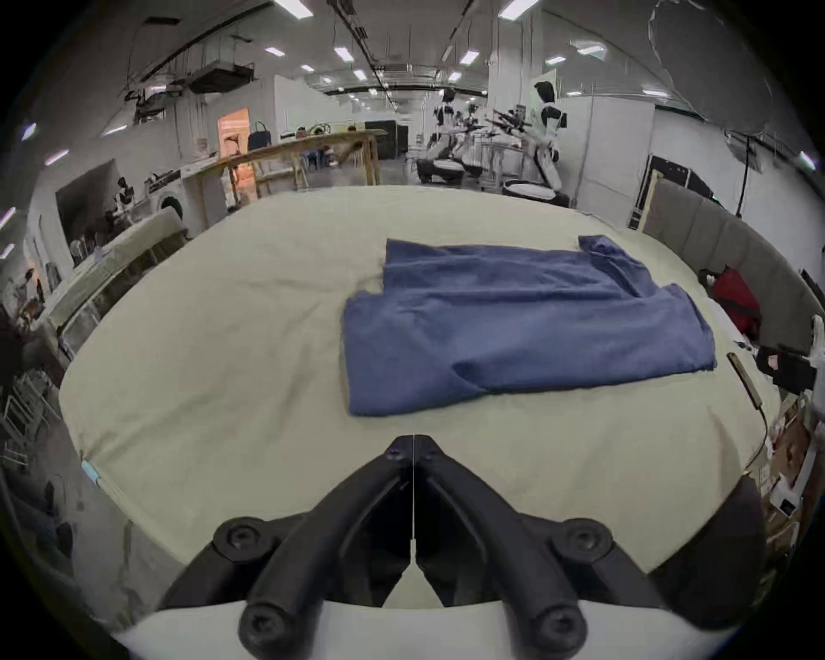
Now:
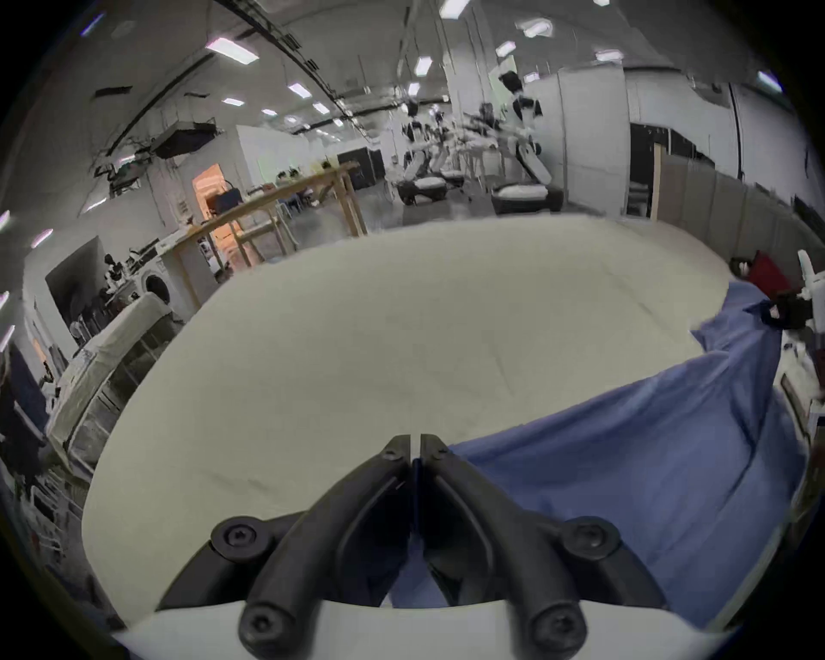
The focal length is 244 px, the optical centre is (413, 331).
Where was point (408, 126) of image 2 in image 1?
[441, 110]
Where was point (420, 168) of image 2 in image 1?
[443, 150]
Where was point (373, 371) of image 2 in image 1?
[384, 243]
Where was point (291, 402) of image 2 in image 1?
[318, 252]
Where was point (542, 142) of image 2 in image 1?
[562, 151]
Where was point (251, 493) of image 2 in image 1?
[273, 293]
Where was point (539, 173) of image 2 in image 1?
[550, 177]
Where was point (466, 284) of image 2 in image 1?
[459, 218]
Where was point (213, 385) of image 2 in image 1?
[246, 249]
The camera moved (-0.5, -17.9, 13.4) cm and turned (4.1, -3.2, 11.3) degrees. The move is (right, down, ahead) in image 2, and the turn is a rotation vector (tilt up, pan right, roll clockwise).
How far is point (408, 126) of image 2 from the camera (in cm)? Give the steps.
Same point in image 1: (441, 110)
Lens distortion: too large to triangulate
Estimated depth ≈ 254.2 cm
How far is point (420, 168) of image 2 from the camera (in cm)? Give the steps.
Same point in image 1: (443, 150)
Lens distortion: too large to triangulate
Estimated depth ≈ 303.2 cm
